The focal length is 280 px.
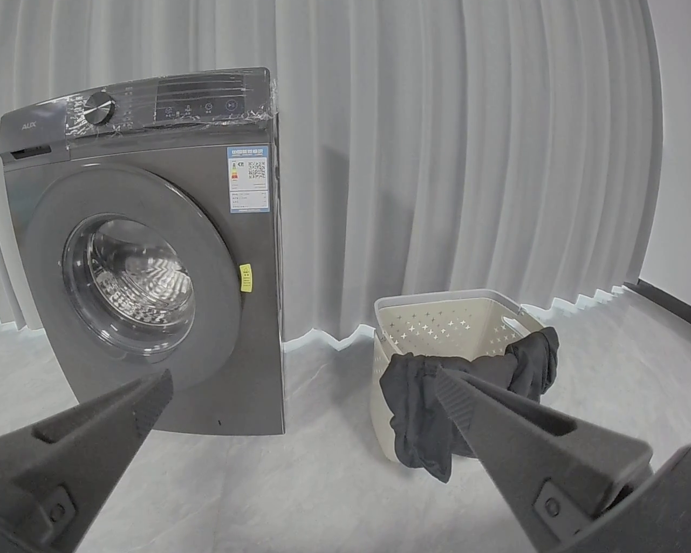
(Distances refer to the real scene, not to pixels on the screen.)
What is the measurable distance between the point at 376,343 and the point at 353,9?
3.114 ft

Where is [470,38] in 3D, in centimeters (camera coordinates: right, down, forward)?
(46.4, -77.8, 72.3)

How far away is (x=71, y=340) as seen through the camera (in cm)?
46.5

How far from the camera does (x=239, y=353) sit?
0.560 m

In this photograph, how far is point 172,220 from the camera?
0.391m

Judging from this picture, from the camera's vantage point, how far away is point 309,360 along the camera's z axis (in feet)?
3.363

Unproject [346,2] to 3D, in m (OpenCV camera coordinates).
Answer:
(0.037, -0.816, 0.610)

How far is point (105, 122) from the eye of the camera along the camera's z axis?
0.313 m

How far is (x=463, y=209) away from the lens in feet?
3.173

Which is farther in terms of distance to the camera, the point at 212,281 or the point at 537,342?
the point at 537,342

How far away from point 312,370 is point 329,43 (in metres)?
1.094

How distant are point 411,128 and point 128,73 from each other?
98.9 centimetres

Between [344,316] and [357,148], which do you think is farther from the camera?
[344,316]

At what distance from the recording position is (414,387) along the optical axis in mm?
488

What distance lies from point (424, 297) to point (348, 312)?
396 millimetres

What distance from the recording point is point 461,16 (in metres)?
0.691

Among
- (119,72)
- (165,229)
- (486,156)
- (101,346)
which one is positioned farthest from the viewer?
(486,156)

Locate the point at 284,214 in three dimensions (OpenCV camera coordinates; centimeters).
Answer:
(-19.0, -19.4, 85.7)

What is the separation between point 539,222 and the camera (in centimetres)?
107.3

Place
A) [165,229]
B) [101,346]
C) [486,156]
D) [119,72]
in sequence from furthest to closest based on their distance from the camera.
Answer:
[486,156] > [119,72] > [101,346] > [165,229]

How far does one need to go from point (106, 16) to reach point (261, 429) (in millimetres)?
1375

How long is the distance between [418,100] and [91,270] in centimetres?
102.6

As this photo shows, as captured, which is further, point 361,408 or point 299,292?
point 299,292
